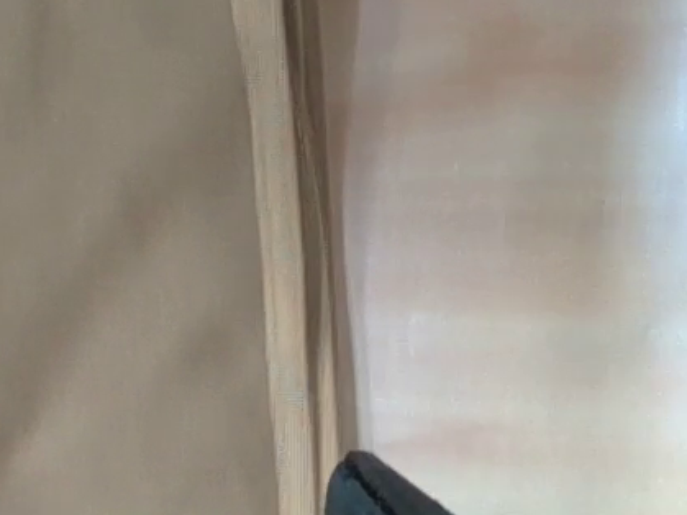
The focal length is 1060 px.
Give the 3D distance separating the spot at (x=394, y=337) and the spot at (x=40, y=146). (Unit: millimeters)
approx 76 mm
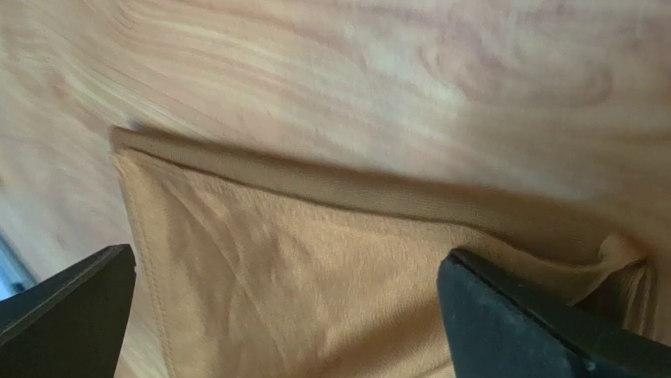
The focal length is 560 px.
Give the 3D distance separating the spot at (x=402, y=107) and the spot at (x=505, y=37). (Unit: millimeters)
approx 35 mm
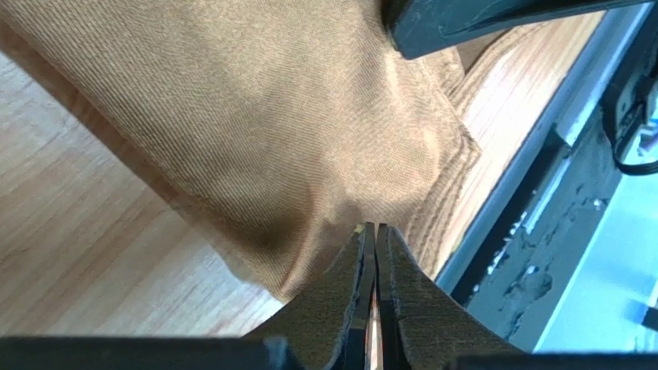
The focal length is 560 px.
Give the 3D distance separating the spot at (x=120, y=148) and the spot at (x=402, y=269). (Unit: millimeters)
approx 60 mm
